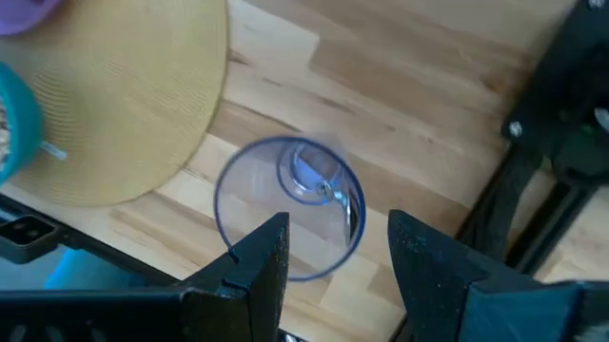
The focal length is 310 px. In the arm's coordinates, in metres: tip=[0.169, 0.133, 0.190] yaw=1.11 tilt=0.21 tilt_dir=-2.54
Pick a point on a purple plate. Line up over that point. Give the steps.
Purple plate: at (24, 22)
Where the gripper would land: (360, 140)
Error right in the picture ≈ -0.325 m
Error up in the picture ≈ 0.110 m
Picture right, in the arm's axes = (cos(yaw), sin(yaw)) = (cos(1.11), sin(1.11)) = (0.445, 0.896)
Picture up, in the arm's axes = (-sin(yaw), cos(yaw)) = (-0.896, 0.445)
Move = error right × picture right + error up × picture up = -0.325 × (0.445, 0.896) + 0.110 × (-0.896, 0.445) = (-0.243, -0.242) m
Target = tip + move = (0.169, 0.133) + (-0.243, -0.242) = (-0.074, -0.109) m
Length of the move = √((-0.243)² + (-0.242)²) = 0.343 m
Lined up to begin with (within 0.02 m)? 0.343 ≥ 0.02, so no
